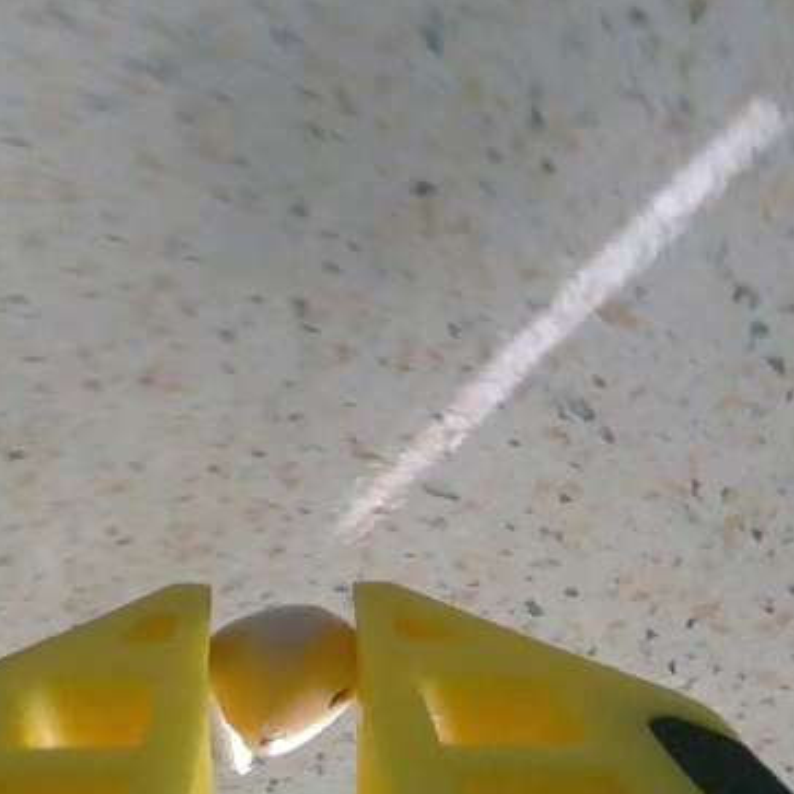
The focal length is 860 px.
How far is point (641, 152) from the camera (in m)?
0.114
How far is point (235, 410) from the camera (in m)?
0.141
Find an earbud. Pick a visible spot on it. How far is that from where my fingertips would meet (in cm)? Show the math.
Where the fingertips would meet: at (284, 630), depth ≈ 9.3 cm
Earbud: at (281, 676), depth ≈ 8.5 cm
Ahead = object depth - fingertip depth = 8.5 - 9.3 = -0.8 cm
Right of the fingertips ≈ -0.1 cm
Down from the fingertips ≈ 0.2 cm
Total distance = sqrt(ahead^2 + right^2 + down^2) = sqrt((-0.8)^2 + (-0.1)^2 + 0.2^2) = 0.8 cm
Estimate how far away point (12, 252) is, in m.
0.134
